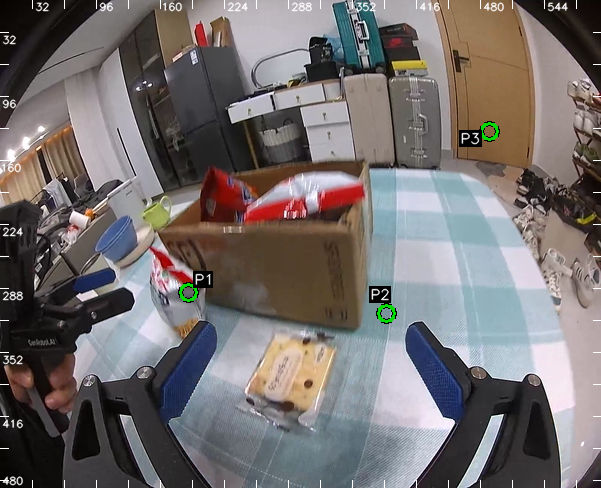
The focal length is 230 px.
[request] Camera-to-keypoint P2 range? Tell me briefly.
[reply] The camera is separated from keypoint P2 by 8.0 in.
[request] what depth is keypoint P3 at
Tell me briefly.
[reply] The depth of keypoint P3 is 52.5 in.
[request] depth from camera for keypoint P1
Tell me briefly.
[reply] Looking through the camera, keypoint P1 is about 7.6 in away.
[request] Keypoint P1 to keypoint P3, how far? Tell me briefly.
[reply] The 3D distance between keypoint P1 and keypoint P3 comes to 92.3 in.
